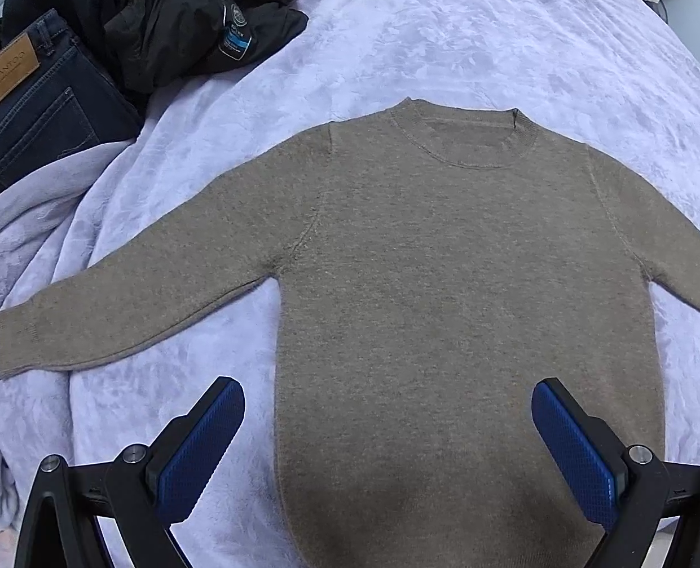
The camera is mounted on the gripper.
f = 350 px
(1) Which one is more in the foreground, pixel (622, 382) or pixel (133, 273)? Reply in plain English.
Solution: Looking at pixel (622, 382) and pixel (133, 273), what sits nearer the lens is pixel (622, 382).
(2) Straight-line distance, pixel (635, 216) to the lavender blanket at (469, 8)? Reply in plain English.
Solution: Measured in 3D, the distance from pixel (635, 216) to the lavender blanket at (469, 8) is 44.8cm.
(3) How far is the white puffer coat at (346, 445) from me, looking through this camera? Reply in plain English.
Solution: I can't find the white puffer coat in this picture.
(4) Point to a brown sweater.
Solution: (458, 290)
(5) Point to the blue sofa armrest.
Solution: This photo doesn't show any blue sofa armrest.
